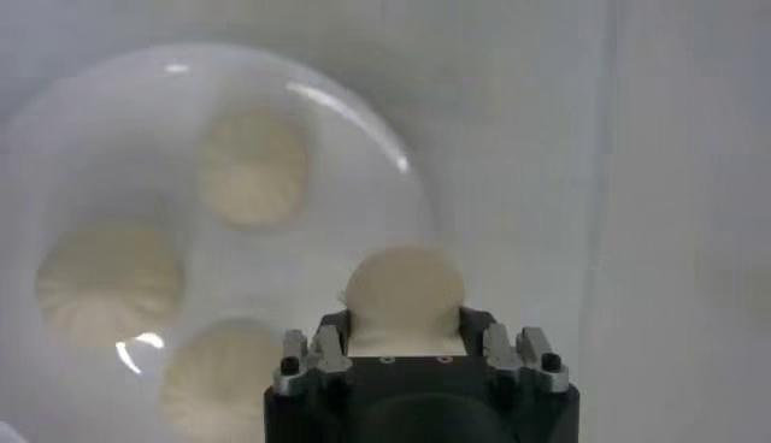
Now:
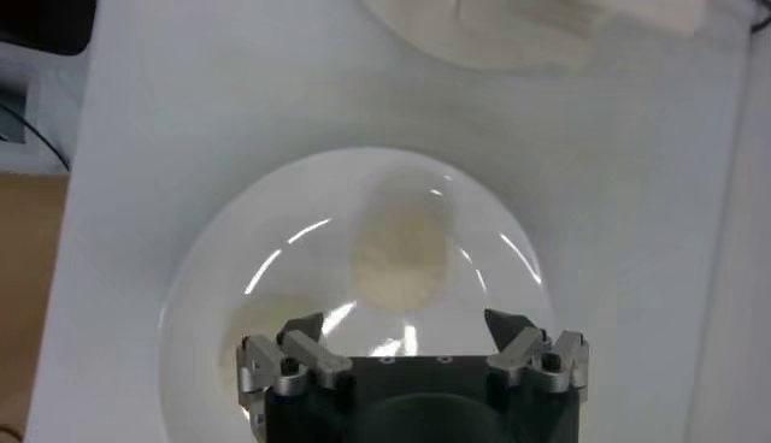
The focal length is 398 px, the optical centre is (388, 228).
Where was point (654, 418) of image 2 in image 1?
[538, 324]
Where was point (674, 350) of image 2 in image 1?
[551, 258]
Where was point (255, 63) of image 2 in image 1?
out of view
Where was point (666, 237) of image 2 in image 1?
[536, 148]
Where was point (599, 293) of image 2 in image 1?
[473, 205]
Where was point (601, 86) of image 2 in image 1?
out of view
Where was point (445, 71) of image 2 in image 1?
out of view
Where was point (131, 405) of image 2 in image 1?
out of view
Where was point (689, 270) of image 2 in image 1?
[560, 179]
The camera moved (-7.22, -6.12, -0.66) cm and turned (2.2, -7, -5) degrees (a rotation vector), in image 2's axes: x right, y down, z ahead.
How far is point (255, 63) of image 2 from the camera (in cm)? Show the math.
Match in image 1: out of view, so can't triangulate
Estimated depth ≈ 30.1 cm
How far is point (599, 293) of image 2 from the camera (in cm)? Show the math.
Match in image 1: (473, 205)
Lens distortion: small
Without the rotation = (473, 205) rotated by (-2.2, 7, 5) degrees = (526, 230)
Disparity in x = 526 − 599 = -73 px
Pixels from centre = 526 − 388 = 138 px
Depth = (focal length × move right − pixels from centre × move ahead) ÷ disparity = (398 × (-7.22) − 138 × (-0.66)) ÷ (-73) = (-2873.56 − (-91.08)) ÷ (-73) = -2782.48 ÷ (-73) = 38.1 cm
